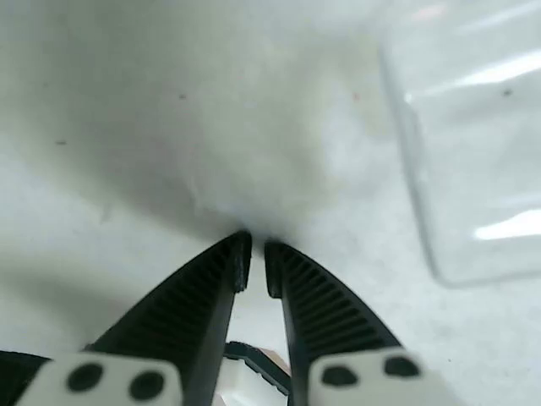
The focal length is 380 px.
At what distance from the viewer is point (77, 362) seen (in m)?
0.075

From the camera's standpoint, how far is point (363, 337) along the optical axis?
0.290 ft

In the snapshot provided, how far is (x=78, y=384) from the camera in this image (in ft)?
0.233

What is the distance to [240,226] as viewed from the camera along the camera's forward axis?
0.137 meters

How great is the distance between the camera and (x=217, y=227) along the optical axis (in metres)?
0.139

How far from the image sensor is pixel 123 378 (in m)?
0.072

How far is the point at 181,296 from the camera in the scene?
0.101 metres
